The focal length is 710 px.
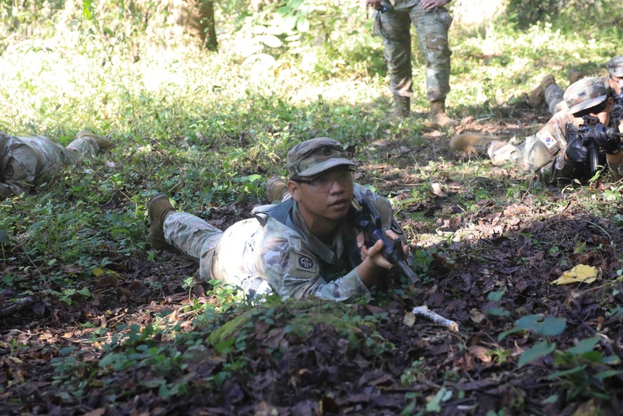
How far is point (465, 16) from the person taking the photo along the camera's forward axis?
16397 mm

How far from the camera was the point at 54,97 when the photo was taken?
9408 mm

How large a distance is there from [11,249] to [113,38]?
20.6 feet

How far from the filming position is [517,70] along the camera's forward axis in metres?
11.2

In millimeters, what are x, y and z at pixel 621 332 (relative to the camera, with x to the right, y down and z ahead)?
(1374, 553, 3191)

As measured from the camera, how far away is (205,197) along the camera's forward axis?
639 cm

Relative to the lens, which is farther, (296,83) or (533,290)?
(296,83)

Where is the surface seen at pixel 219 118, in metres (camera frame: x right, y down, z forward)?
(-1.09, -1.05, 8.40)

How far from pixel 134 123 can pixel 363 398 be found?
6127 mm

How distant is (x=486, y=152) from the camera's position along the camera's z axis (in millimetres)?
7240

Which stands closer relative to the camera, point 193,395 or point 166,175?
point 193,395

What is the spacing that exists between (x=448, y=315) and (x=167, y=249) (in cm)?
263

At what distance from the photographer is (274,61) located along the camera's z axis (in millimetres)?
10827

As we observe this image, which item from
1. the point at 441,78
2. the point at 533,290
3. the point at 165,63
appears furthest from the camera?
the point at 165,63

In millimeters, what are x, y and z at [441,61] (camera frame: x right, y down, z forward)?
(1521, -1720, 8335)

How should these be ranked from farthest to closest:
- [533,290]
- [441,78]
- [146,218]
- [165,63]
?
[165,63]
[441,78]
[146,218]
[533,290]

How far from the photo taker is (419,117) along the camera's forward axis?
8810 millimetres

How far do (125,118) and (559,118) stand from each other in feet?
16.4

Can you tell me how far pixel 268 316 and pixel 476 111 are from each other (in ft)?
20.5

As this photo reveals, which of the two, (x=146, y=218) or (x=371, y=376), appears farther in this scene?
(x=146, y=218)

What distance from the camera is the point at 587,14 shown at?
14148 millimetres

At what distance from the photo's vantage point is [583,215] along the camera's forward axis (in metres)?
4.97

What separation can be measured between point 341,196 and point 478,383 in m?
1.42
